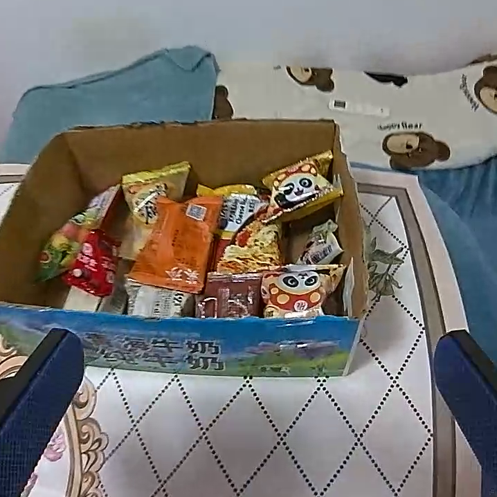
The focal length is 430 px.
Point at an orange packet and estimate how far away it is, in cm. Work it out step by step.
Location: (174, 257)
Opposite edges: (164, 288), (183, 202)
Apparent size = sqrt((183 - 164)**2 + (288 - 202)**2) = 88 px
Actual size ~ 8.9 cm
Depth = focal length * actual size / apparent size = 430 * 8.9 / 88 = 43.5 cm
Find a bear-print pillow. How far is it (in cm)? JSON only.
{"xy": [481, 110], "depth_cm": 99.3}
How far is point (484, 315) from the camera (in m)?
0.383
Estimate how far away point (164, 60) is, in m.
1.195
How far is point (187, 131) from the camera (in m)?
0.476
